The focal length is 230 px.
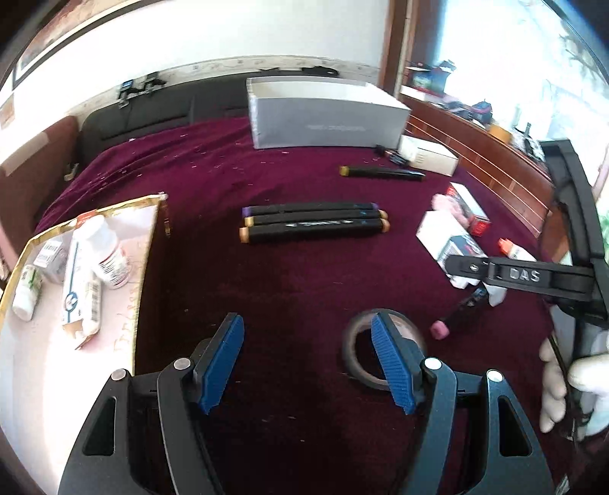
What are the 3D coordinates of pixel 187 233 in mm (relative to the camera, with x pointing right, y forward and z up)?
(-117, 210, 24)

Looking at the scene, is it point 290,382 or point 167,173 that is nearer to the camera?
point 290,382

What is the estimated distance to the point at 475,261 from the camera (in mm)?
153

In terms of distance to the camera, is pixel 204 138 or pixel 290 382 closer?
pixel 290 382

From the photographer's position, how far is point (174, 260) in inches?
7.31

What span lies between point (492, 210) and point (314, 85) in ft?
1.472

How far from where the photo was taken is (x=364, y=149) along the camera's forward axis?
1.324ft

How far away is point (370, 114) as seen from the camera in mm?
339

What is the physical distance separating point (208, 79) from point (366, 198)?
1.395 m

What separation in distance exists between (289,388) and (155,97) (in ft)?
5.019

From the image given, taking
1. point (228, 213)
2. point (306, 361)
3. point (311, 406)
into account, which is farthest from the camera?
point (228, 213)

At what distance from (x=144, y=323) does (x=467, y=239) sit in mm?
274

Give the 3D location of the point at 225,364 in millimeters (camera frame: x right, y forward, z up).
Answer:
(-33, 85, -44)

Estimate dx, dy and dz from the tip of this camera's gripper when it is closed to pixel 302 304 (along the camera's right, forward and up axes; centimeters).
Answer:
(-0.2, 3.8, 0.1)

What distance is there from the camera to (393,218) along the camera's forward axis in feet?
0.833

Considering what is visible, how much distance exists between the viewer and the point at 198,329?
0.480ft

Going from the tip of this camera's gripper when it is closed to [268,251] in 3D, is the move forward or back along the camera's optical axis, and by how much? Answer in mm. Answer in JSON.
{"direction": "forward", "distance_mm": 72}

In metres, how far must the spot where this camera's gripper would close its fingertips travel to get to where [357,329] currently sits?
0.042

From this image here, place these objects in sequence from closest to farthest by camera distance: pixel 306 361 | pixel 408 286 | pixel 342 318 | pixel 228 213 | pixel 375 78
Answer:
pixel 306 361 < pixel 342 318 < pixel 408 286 < pixel 228 213 < pixel 375 78

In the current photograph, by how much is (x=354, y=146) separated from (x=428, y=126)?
919 mm

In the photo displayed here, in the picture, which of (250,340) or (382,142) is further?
(382,142)

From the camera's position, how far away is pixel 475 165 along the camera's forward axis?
0.759 meters

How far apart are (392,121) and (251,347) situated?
0.428 m

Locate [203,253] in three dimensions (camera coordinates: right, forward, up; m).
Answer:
(-0.091, 0.195, 0.005)

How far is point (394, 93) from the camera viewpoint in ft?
3.992

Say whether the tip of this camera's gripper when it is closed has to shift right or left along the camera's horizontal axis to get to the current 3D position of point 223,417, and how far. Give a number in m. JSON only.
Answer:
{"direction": "left", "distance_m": 0.048}

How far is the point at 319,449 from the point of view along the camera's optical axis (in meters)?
0.100
